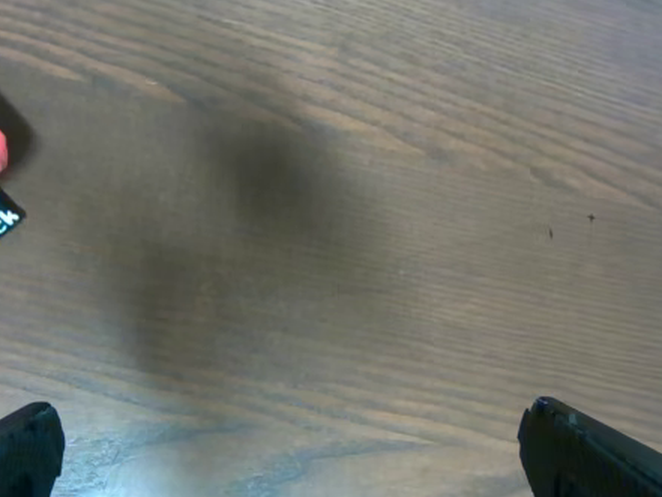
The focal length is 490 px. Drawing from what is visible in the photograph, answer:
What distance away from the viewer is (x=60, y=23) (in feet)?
0.94

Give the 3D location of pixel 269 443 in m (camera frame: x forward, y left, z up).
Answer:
(0.256, 0.033, -0.104)

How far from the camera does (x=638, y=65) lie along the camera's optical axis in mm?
417

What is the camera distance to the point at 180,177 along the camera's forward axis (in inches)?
11.10

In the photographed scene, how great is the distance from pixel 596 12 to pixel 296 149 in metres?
0.30

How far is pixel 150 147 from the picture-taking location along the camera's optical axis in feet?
0.92

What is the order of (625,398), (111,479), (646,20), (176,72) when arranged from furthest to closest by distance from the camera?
(646,20)
(625,398)
(176,72)
(111,479)

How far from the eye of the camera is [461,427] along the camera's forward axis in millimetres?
289

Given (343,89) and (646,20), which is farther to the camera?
(646,20)

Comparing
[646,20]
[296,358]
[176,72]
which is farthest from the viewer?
[646,20]

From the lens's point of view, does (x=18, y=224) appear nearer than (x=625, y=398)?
Yes

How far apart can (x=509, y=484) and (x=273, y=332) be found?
0.16m

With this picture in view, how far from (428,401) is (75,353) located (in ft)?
0.64

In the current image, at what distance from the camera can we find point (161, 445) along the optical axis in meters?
0.24

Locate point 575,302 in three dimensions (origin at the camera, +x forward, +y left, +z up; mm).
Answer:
(335, -162, -36)

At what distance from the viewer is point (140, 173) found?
275mm

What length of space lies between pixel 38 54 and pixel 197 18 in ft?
0.33

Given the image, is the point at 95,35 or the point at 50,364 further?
the point at 95,35

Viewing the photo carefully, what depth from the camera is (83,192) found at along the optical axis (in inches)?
10.36

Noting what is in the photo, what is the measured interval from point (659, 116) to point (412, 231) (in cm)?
24.8

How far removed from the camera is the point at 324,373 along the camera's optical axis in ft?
0.90

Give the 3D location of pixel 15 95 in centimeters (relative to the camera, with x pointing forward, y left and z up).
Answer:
(26.7, 18.2, 8.9)

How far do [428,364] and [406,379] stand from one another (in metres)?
0.02
